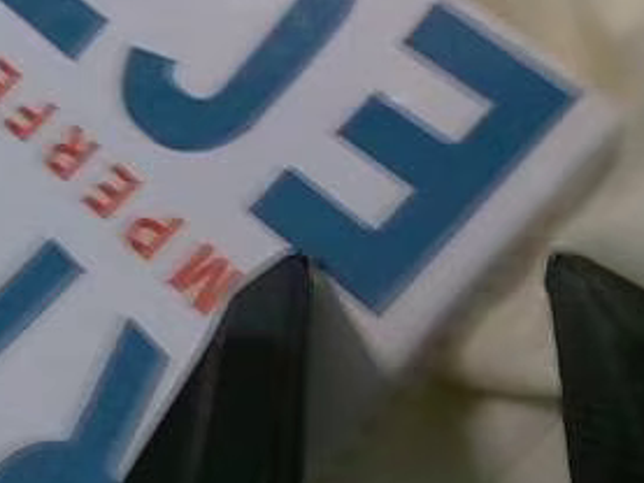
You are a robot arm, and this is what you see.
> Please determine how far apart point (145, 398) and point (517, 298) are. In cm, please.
Approximately 4.6 centimeters.
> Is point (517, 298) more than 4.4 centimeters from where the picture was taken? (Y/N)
Y
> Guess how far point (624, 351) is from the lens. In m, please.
Its depth is about 0.086 meters.
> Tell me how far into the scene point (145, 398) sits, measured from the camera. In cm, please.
It's 11.7 centimeters away.
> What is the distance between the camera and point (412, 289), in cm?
Depth: 10.7 centimeters.
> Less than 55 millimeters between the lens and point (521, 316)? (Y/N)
N
